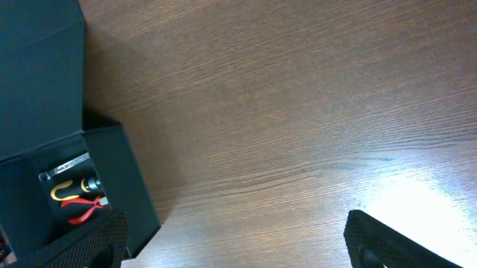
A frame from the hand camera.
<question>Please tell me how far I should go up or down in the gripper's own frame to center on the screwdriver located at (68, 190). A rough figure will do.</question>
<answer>down 17 centimeters</answer>
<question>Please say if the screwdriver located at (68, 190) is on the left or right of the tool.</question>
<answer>left</answer>
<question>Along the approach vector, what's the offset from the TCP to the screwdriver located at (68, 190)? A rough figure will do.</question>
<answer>approx. 24 centimeters</answer>
